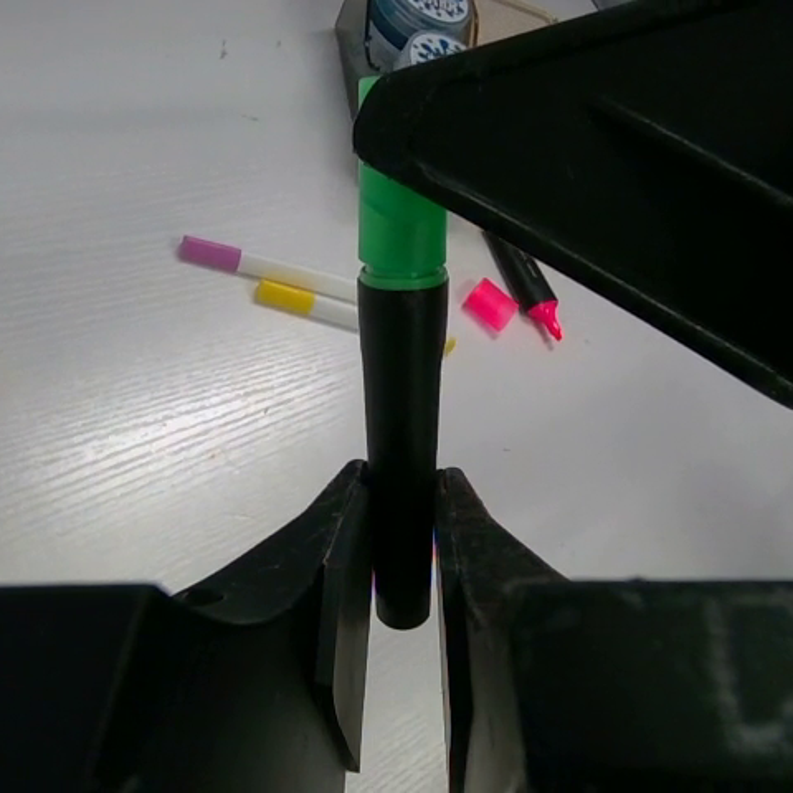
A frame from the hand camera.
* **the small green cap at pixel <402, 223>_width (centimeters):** 1.5
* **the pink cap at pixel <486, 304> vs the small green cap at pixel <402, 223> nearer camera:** small green cap
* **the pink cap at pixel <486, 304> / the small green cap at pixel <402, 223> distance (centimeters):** 32.3
